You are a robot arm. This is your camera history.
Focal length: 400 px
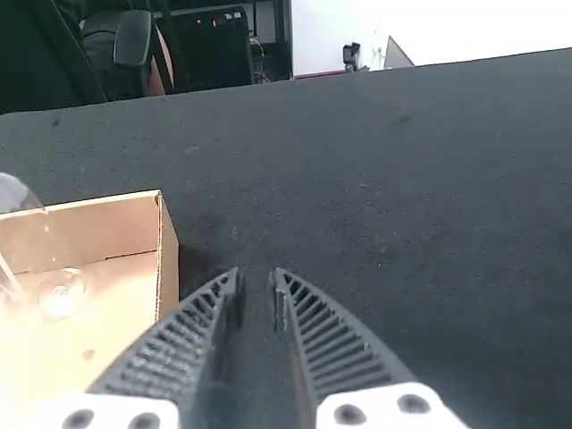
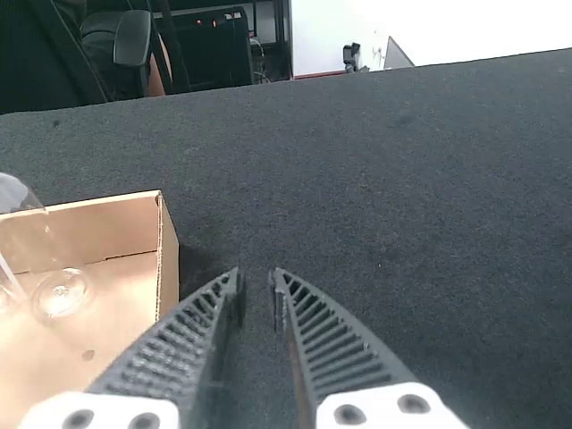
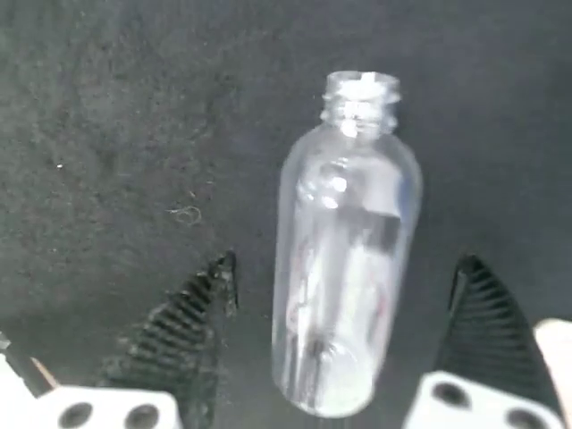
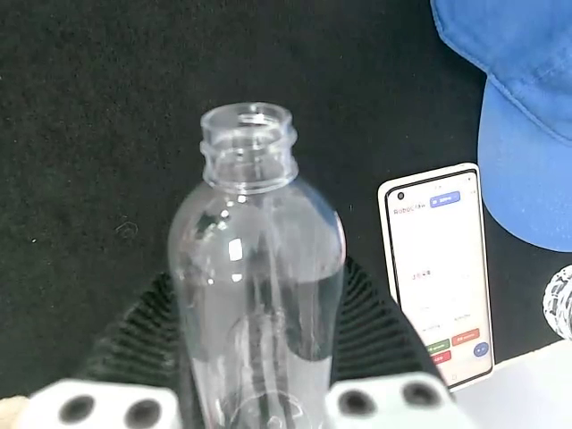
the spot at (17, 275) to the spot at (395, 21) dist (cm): 25.6
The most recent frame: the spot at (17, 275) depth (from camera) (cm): 21.1
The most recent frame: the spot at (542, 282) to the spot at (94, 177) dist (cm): 31.1
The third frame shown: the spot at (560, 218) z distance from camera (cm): 14.6
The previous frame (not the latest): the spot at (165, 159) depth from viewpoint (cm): 14.1
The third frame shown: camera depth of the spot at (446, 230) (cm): 15.0
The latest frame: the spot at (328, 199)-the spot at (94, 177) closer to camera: spot at (94, 177)
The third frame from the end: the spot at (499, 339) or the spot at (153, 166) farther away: spot at (153, 166)
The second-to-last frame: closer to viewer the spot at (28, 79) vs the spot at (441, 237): spot at (28, 79)
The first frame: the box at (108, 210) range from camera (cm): 25.1
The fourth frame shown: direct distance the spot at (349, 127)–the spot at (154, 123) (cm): 11.4
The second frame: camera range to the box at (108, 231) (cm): 26.1
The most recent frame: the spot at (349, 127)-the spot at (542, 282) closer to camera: spot at (349, 127)
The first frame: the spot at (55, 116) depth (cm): 39.9
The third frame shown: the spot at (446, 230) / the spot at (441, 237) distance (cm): 0.3
